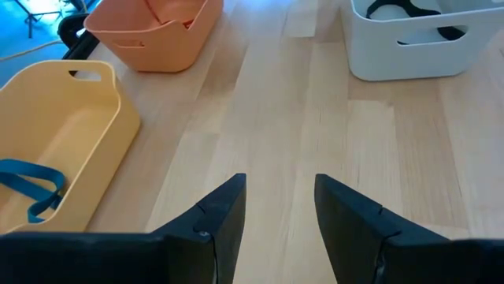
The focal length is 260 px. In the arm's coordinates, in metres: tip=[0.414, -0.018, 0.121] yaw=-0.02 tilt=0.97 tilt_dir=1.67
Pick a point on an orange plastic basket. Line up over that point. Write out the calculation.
Orange plastic basket: at (153, 31)
Spot straight below the gripper: (293, 253)
Gap right in the image ≈ -0.139 m
Gap up in the image ≈ 0.230 m
Image right, in the arm's axes = (cos(yaw), sin(yaw)) = (cos(-0.02), sin(-0.02)) = (1.000, -0.020)
Image up, in the arm's axes = (-sin(yaw), cos(yaw)) = (0.020, 1.000)
Move = gap right × image right + gap up × image up = -0.139 × (1.000, -0.020) + 0.230 × (0.020, 1.000) = (-0.134, 0.233) m
Goal = tip + move = (0.414, -0.018) + (-0.134, 0.233) = (0.280, 0.215) m
Distance to move = √((-0.134)² + 0.233²) = 0.269 m
Lined up before moving (within 0.02 m)? 0.269 ≥ 0.02, so no
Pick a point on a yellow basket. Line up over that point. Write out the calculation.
Yellow basket: at (71, 119)
Spot straight below the gripper: (293, 253)
Gap right in the image ≈ -0.287 m
Gap up in the image ≈ 0.179 m
Image right, in the arm's axes = (cos(yaw), sin(yaw)) = (cos(-0.02), sin(-0.02)) = (1.000, -0.020)
Image up, in the arm's axes = (-sin(yaw), cos(yaw)) = (0.020, 1.000)
Move = gap right × image right + gap up × image up = -0.287 × (1.000, -0.020) + 0.179 × (0.020, 1.000) = (-0.283, 0.185) m
Goal = tip + move = (0.414, -0.018) + (-0.283, 0.185) = (0.131, 0.167) m
Distance to move = √((-0.283)² + 0.185²) = 0.338 m
Lined up before moving (within 0.02 m)? 0.338 ≥ 0.02, so no
